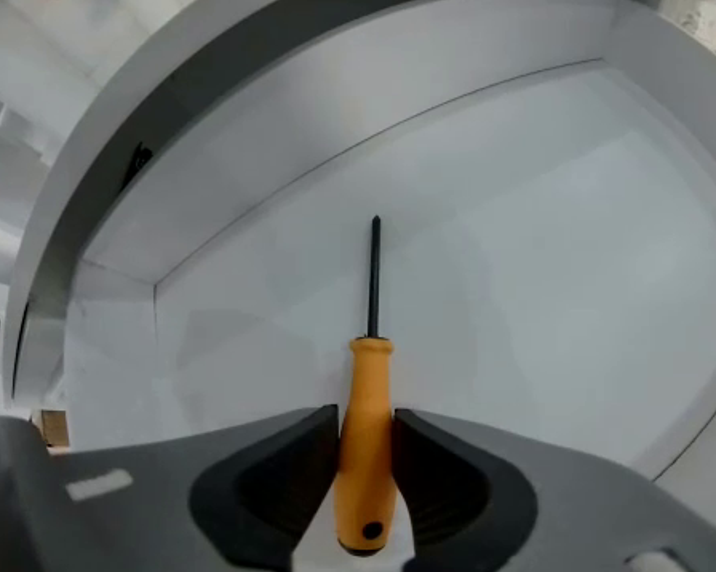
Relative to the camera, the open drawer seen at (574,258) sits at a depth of 105 millimetres.
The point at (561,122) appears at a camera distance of 126 millimetres.
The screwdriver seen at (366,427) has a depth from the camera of 98 millimetres.
